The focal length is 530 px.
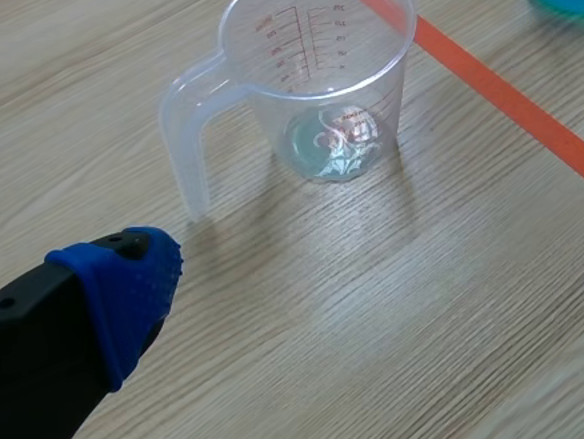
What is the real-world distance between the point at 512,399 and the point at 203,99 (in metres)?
0.197

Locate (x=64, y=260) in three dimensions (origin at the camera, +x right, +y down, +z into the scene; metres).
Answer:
(-0.037, 0.007, 0.089)

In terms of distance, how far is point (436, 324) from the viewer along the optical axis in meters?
0.252

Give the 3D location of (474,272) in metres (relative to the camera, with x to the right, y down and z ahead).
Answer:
(0.093, 0.027, 0.261)

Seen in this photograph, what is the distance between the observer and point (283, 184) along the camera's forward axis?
30.6 cm

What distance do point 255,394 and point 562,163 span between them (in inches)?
8.20

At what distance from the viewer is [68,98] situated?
1.205 feet

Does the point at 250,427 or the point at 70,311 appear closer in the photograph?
the point at 70,311

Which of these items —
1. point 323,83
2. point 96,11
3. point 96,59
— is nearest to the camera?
point 323,83

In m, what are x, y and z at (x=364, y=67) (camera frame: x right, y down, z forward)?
(0.043, -0.089, 0.305)

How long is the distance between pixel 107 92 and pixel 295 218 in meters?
0.167

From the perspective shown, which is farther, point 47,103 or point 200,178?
point 47,103

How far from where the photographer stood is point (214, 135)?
331 millimetres

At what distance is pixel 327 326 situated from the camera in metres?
0.260

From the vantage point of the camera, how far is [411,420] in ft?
0.762

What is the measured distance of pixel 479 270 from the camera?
10.30 inches

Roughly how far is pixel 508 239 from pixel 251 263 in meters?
0.137

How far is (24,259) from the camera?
307 mm

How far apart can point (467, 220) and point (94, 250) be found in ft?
0.734

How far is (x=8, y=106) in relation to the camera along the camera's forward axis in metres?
0.371

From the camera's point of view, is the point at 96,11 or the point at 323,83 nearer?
the point at 323,83

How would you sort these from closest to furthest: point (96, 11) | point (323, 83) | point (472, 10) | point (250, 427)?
point (250, 427) < point (323, 83) < point (472, 10) < point (96, 11)

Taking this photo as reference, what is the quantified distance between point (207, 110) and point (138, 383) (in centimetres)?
13.6
